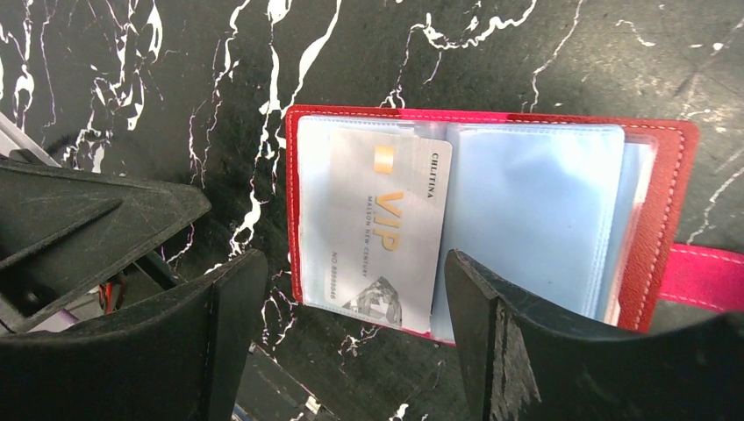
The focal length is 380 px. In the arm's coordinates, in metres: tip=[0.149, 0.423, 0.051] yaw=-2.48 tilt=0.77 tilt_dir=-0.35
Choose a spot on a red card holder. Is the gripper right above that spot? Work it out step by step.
Red card holder: pixel (675, 135)
Where the gripper would land: (375, 244)
Gap right in the image ≈ 0.102 m
Gap up in the image ≈ 0.048 m
Image right, in the arm's axes = (cos(yaw), sin(yaw)) = (cos(-2.48), sin(-2.48)) = (-0.789, -0.614)
Image up, in the arm's axes = (-sin(yaw), cos(yaw)) = (0.614, -0.789)
Move = gap right × image right + gap up × image up = 0.102 × (-0.789, -0.614) + 0.048 × (0.614, -0.789) = (-0.051, -0.100) m
Target = tip + move = (0.149, 0.423) + (-0.051, -0.100) = (0.098, 0.323) m
Distance to move = √((-0.051)² + (-0.100)²) = 0.112 m
Lined up (within 0.02 m)? 0.112 ≥ 0.02, so no
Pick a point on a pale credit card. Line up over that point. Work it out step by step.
Pale credit card: pixel (389, 167)
Where the gripper would land: (375, 244)
Gap right in the image ≈ 0.006 m
Gap up in the image ≈ 0.034 m
Image right, in the arm's axes = (cos(yaw), sin(yaw)) = (cos(-2.48), sin(-2.48)) = (-0.789, -0.614)
Image up, in the arm's axes = (-sin(yaw), cos(yaw)) = (0.614, -0.789)
Move = gap right × image right + gap up × image up = 0.006 × (-0.789, -0.614) + 0.034 × (0.614, -0.789) = (0.016, -0.031) m
Target = tip + move = (0.149, 0.423) + (0.016, -0.031) = (0.165, 0.392) m
Distance to move = √(0.016² + (-0.031)²) = 0.035 m
Lined up already (within 0.02 m)? 0.035 ≥ 0.02, so no
